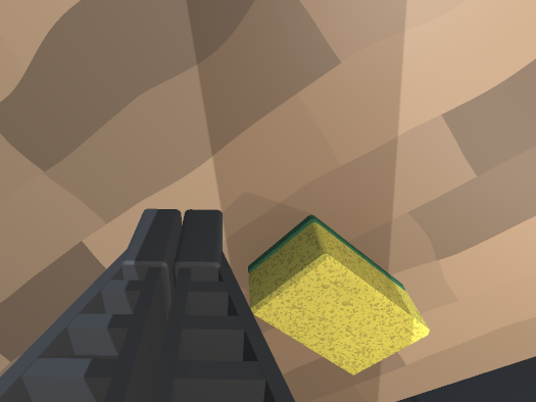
In the pointing direction, the distance still to close between the jaws and the sponge is 5.6 cm.
The side offset from the fingertips to the sponge works out to 6.6 cm right.
Taken left-right from the claw, point (532, 191) is located 17.7 cm right.
For the fingers to line up with point (100, 116), the hand should shift 5.5 cm left.
